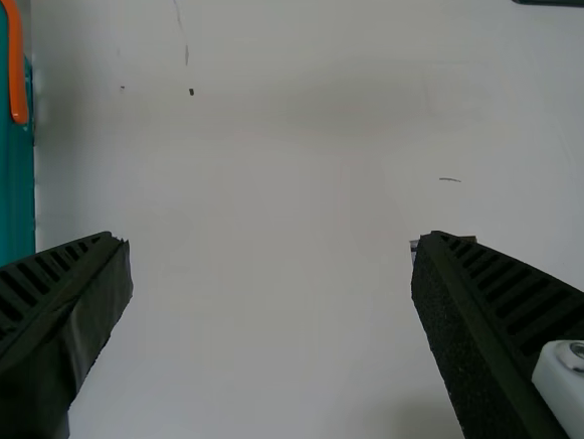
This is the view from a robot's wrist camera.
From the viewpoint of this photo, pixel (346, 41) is 38 cm away.
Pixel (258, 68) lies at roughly 36 cm from the camera.
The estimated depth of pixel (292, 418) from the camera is 32 cm.
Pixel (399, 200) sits 37 cm from the camera.
